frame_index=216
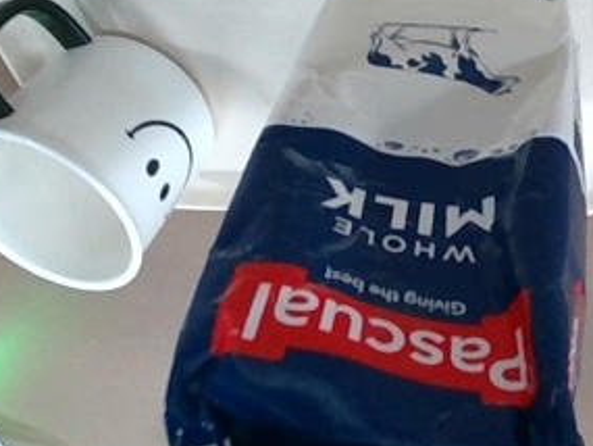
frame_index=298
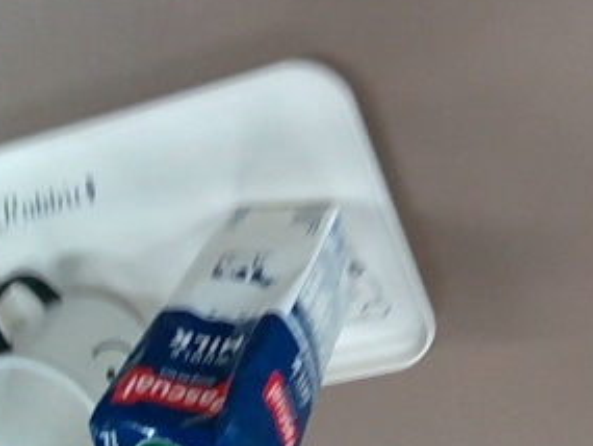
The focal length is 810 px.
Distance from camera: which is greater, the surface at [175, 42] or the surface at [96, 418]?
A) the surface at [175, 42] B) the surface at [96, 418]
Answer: A) the surface at [175, 42]
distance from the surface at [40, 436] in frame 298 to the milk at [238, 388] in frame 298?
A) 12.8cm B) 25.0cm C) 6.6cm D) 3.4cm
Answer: B) 25.0cm
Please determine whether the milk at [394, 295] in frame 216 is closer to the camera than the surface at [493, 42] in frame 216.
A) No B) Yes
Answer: B) Yes
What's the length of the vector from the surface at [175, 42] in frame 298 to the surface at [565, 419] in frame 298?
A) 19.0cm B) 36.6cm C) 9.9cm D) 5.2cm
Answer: B) 36.6cm
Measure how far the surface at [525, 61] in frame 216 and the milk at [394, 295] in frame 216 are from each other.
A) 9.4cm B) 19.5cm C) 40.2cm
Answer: A) 9.4cm
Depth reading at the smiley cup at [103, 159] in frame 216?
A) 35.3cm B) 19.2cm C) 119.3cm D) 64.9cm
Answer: A) 35.3cm
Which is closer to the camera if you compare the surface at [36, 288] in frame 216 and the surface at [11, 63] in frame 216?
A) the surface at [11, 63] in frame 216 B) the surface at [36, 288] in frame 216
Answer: A) the surface at [11, 63] in frame 216
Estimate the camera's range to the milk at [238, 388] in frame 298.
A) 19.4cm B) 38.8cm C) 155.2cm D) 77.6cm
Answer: B) 38.8cm
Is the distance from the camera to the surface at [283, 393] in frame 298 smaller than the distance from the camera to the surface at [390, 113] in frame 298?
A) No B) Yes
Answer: B) Yes
